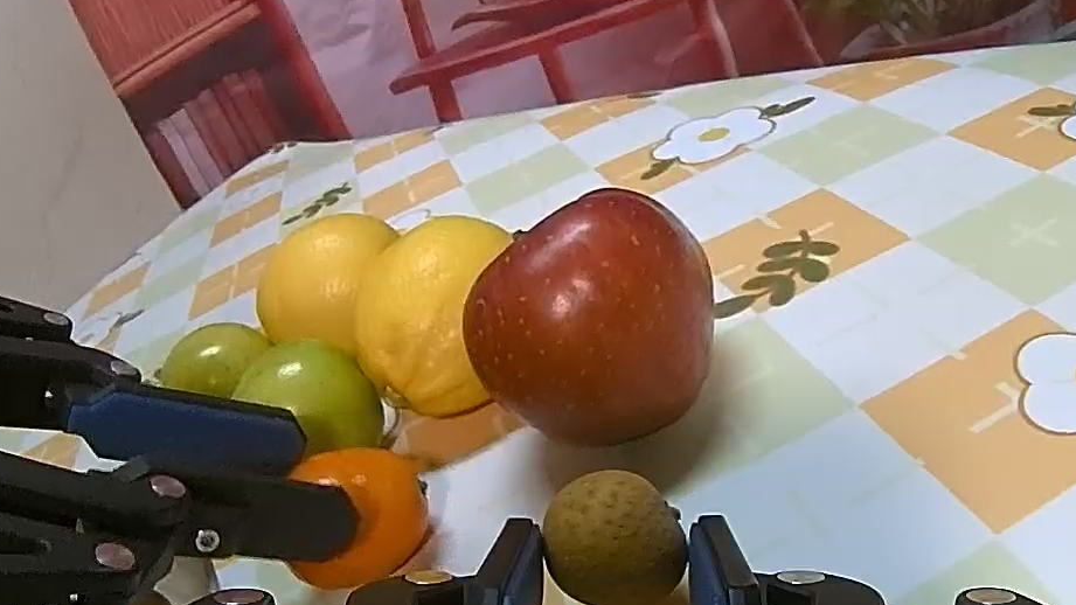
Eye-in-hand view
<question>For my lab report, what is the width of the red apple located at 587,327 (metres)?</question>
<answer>0.061</answer>
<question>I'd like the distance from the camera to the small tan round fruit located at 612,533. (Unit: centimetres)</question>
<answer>14.6</answer>
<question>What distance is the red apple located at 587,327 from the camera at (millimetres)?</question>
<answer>193</answer>
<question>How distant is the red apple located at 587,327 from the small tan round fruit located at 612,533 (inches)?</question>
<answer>2.3</answer>
